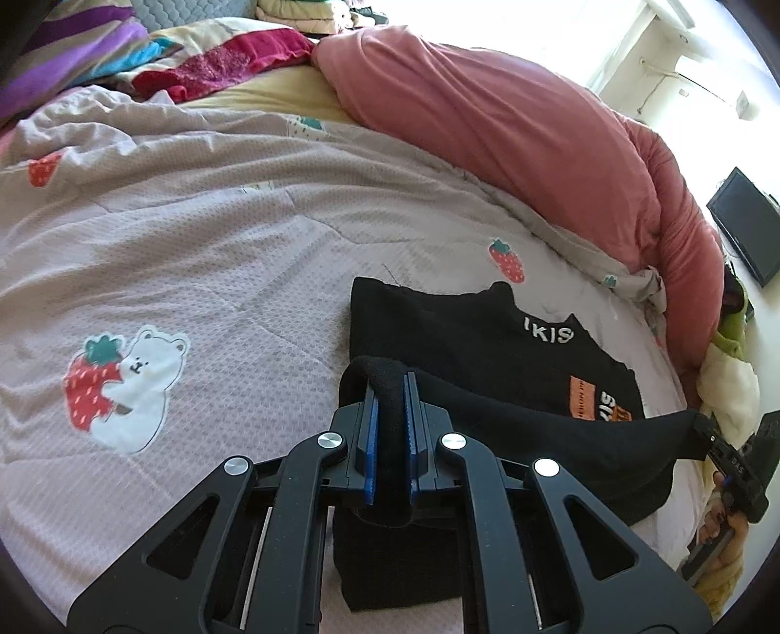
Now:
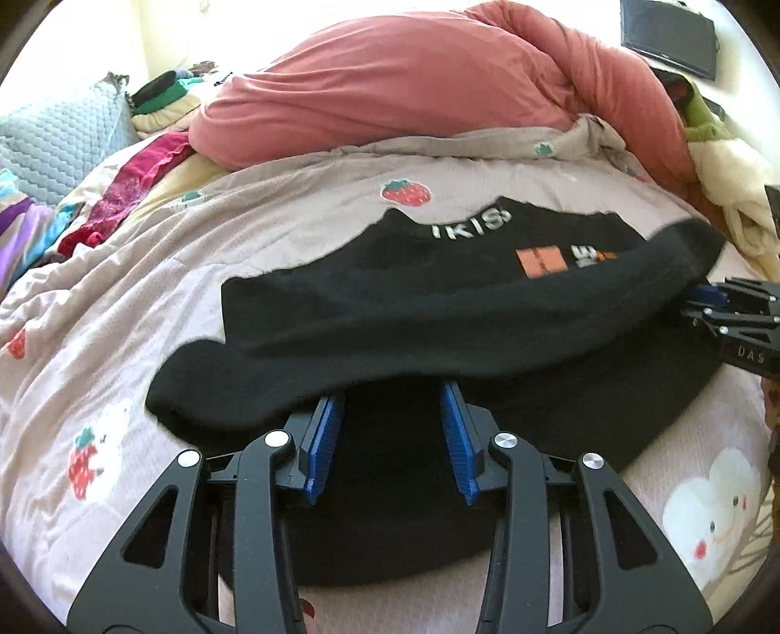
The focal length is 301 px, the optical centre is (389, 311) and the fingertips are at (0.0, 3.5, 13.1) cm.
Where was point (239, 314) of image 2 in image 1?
[366, 322]
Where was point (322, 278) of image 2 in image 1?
[451, 328]
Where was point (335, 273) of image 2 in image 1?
[457, 327]
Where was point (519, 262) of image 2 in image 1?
[569, 387]
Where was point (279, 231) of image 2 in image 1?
[400, 233]
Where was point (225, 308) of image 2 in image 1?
[354, 306]
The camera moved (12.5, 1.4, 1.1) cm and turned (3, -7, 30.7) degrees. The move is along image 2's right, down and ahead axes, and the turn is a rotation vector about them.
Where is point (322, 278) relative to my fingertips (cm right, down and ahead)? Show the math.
Match in image 1: (451, 328)
Lens distortion: small
Corrected for the turn = (451, 328) rotated by (-3, 7, -30.7) degrees = (493, 299)
Parallax in x = 493 - 322 = 171 px
Pixels from centre = 493 - 389 = 104 px
Depth = (focal length × move right - pixels from centre × move ahead) / parallax = (301 × 12.5 - 104 × 1.1) / 171 = (3762.5 - 114.4) / 171 = 3648.1 / 171 = 21.3 cm
Right of the camera = (x - centre x) × depth / focal length = (322 - 389) × 21.3 / 301 = -4.7 cm
Down from the camera = (y - centre y) × depth / focal length = (278 - 311) × 21.3 / 301 = -2.3 cm
From the fingertips = (right, down, depth) - fingertips = (-4.7, -2.3, 21.3) - (0.0, 3.5, 13.1) = (-4.7, -5.8, 8.2) cm
Between the fingers? no
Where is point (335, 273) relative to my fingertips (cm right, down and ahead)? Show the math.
Match in image 1: (457, 327)
Lens distortion: small
Corrected for the turn = (457, 327) rotated by (-3, 7, -30.7) degrees = (498, 295)
Parallax in x = 498 - 335 = 163 px
Pixels from centre = 498 - 389 = 109 px
Depth = (focal length × move right - pixels from centre × move ahead) / parallax = (301 × 12.5 - 109 × 1.1) / 163 = (3762.5 - 119.9) / 163 = 3642.6 / 163 = 22.3 cm
Right of the camera = (x - centre x) × depth / focal length = (335 - 389) × 22.3 / 301 = -4.0 cm
Down from the camera = (y - centre y) × depth / focal length = (273 - 311) × 22.3 / 301 = -2.8 cm
From the fingertips = (right, down, depth) - fingertips = (-4.0, -2.8, 22.3) - (0.0, 3.5, 13.1) = (-4.0, -6.3, 9.2) cm
Between the fingers? no
